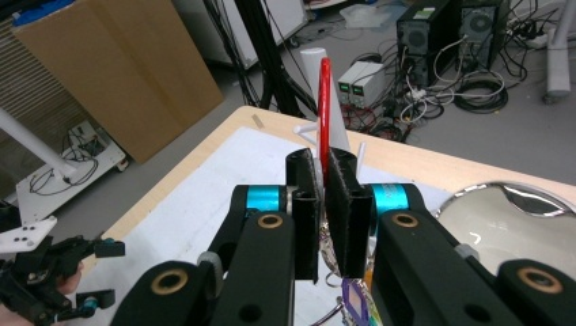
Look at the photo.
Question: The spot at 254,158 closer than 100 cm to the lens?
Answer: yes

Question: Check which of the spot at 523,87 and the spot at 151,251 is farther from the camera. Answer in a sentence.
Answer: Measured from the camera, the farther of the spot at 523,87 and the spot at 151,251 is the spot at 523,87.

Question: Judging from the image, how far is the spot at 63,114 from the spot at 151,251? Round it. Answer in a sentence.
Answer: The distance from the spot at 63,114 to the spot at 151,251 is 208 cm.

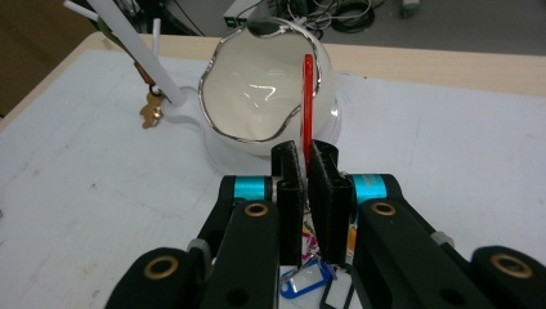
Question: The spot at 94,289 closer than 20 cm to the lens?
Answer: no

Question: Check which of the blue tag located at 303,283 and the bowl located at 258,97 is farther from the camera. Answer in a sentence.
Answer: Measured from the camera, the farther of the blue tag located at 303,283 and the bowl located at 258,97 is the bowl.

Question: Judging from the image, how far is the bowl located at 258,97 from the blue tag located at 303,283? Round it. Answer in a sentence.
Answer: The distance from the bowl located at 258,97 to the blue tag located at 303,283 is 20 cm.

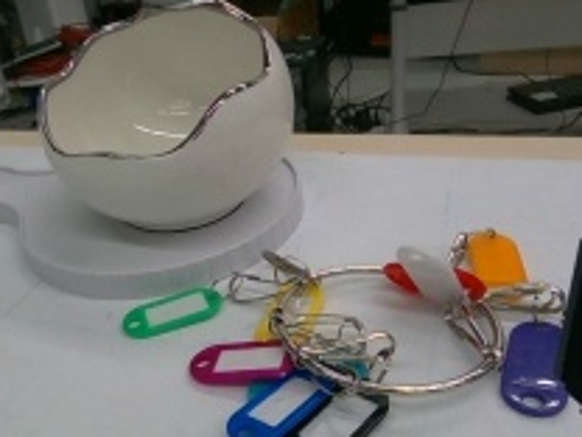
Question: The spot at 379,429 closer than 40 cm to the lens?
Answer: yes

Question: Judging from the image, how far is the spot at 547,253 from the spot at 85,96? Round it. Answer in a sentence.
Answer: The distance from the spot at 547,253 to the spot at 85,96 is 25 cm.

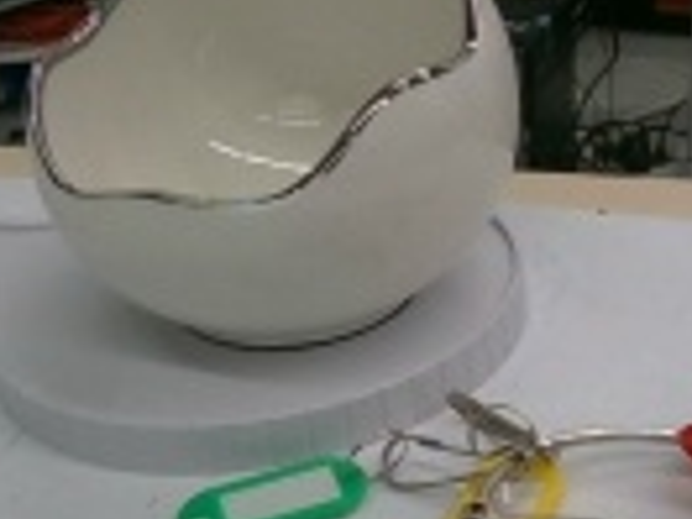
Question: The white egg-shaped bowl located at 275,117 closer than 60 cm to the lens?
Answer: yes

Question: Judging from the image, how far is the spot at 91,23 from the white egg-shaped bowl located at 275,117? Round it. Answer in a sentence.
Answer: The distance from the spot at 91,23 to the white egg-shaped bowl located at 275,117 is 6 cm.

